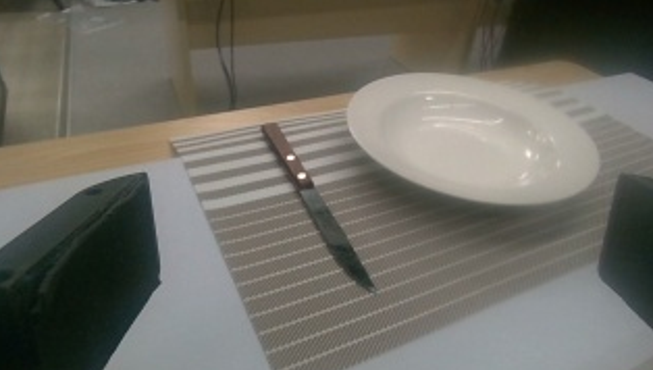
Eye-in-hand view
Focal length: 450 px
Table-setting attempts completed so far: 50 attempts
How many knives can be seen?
One knife
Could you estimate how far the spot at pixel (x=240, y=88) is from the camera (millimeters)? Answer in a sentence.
The camera is 2073 mm from the spot at pixel (x=240, y=88).
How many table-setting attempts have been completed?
50 attempts
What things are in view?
A white plate, a knife with a wooden handle, a striped placemat, a table and two dark gripper fingers are in view.
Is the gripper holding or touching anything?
No, the gripper is open and isn't holding or touching anything.
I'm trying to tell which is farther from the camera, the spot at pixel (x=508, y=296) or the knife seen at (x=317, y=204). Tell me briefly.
Looks like the knife seen at (x=317, y=204).
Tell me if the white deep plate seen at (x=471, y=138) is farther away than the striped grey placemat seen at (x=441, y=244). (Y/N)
Y
